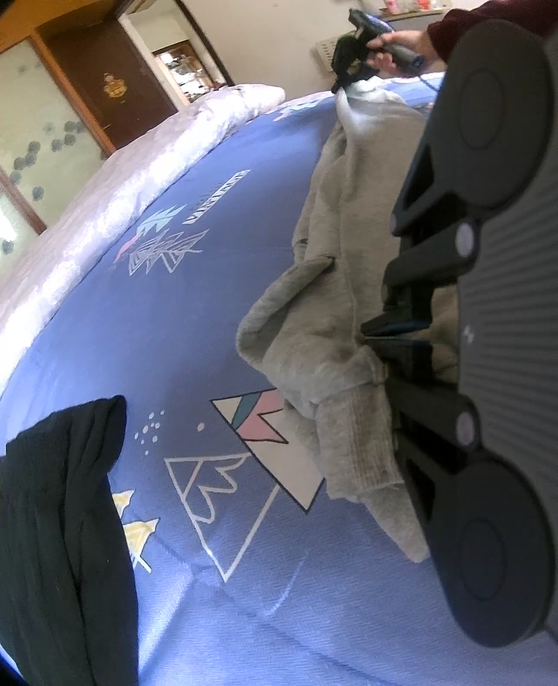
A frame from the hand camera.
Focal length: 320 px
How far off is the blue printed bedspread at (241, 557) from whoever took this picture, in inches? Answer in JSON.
{"value_in": 5.3}
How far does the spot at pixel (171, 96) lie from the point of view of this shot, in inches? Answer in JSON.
{"value_in": 81.8}
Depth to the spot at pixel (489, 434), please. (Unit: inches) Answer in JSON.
{"value_in": 1.9}
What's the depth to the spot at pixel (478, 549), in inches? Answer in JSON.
{"value_in": 1.8}
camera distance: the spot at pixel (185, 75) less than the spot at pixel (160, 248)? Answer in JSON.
{"value": false}
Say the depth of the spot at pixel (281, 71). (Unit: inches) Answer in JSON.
{"value_in": 57.8}
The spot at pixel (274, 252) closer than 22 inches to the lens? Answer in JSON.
{"value": true}
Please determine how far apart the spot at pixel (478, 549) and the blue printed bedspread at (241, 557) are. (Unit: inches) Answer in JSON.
{"value_in": 5.2}
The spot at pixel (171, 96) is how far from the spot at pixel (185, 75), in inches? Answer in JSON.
{"value_in": 20.6}
